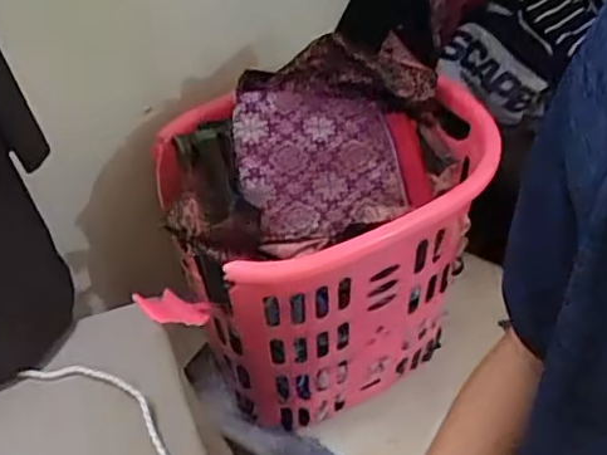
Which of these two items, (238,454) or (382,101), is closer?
(382,101)

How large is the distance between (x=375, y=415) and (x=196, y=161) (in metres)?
0.491

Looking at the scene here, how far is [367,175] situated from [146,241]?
1.223ft

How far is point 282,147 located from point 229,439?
51.4 centimetres

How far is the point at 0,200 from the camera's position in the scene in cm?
69.6

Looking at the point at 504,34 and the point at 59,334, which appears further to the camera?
the point at 504,34

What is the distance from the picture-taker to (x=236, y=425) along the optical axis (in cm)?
116.3

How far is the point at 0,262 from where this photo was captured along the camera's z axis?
0.718 meters

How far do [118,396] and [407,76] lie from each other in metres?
0.544

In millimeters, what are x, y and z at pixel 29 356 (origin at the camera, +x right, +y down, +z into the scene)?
(-292, 137, 763)

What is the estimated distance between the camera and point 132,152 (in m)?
1.036

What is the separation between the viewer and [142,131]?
1.028m

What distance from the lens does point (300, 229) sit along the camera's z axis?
2.919 feet

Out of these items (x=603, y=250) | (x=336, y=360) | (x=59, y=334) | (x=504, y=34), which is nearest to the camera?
(x=603, y=250)

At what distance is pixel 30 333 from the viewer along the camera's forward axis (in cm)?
76.2

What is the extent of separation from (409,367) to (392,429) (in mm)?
99

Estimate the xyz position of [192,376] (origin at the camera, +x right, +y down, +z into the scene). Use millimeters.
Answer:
(-183, 247, 1191)

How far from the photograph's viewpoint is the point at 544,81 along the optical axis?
1.139 m

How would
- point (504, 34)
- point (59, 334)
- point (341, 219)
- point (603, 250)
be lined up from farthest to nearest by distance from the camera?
point (504, 34), point (341, 219), point (59, 334), point (603, 250)

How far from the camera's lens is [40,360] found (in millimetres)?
767

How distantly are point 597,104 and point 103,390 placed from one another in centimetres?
60.5

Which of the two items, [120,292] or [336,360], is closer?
[336,360]

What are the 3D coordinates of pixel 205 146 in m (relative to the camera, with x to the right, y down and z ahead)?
(-0.127, -0.105, 0.934)
